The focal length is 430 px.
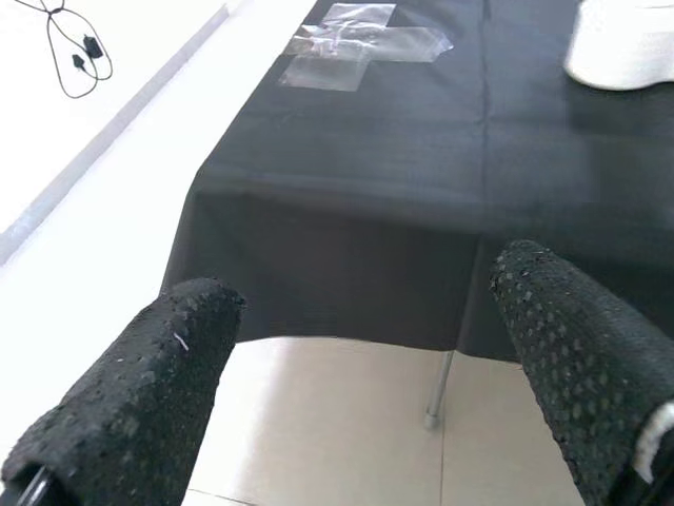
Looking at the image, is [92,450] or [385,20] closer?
[92,450]

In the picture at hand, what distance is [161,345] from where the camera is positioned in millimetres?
67

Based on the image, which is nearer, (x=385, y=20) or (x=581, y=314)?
(x=581, y=314)

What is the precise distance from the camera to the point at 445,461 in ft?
2.692

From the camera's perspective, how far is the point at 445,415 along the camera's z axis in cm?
89.0

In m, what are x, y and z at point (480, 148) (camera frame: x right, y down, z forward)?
(0.090, -0.076, 0.299)

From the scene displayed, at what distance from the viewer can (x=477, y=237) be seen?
0.854ft

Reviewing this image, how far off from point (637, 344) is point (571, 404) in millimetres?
15

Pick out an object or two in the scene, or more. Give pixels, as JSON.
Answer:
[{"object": "clear plastic bag", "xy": [358, 43]}]

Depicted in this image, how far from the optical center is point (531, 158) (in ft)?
0.942

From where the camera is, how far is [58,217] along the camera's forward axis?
1520 millimetres

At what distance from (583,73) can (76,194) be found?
1762 mm

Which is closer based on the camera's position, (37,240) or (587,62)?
(587,62)

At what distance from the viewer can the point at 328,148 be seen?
30.5 centimetres

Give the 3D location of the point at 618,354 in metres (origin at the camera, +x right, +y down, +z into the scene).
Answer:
(0.039, 0.014, 0.063)

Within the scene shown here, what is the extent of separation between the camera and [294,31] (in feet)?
1.504

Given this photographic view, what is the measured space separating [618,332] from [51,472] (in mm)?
81

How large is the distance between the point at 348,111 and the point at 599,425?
1.039 ft
